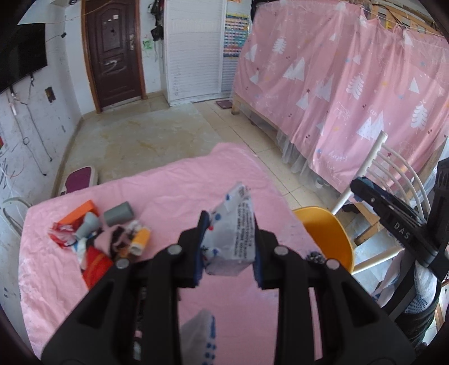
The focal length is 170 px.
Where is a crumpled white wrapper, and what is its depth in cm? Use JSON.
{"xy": [232, 233], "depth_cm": 9.3}
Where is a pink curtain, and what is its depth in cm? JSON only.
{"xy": [350, 84], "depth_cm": 83.1}
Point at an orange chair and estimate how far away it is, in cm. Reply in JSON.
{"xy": [325, 233], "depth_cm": 42.8}
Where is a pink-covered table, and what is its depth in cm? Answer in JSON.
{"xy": [174, 179], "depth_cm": 30.2}
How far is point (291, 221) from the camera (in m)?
0.256
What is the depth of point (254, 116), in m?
1.792
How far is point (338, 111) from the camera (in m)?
0.960
